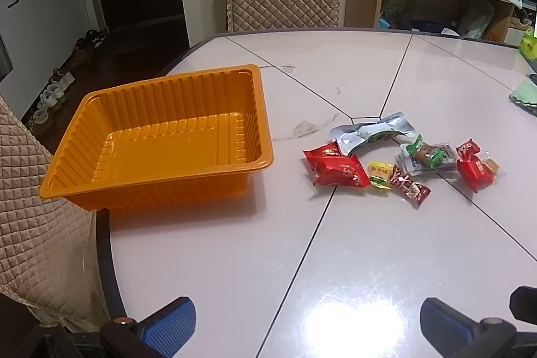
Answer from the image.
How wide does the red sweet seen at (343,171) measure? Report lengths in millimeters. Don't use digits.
Thirty-five millimetres
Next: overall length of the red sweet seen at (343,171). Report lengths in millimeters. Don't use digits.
Sixty millimetres
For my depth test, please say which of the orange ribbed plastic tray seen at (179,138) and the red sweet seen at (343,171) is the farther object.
The orange ribbed plastic tray
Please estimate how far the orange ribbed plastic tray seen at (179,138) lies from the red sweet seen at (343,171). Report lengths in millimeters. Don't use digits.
Two hundred forty millimetres
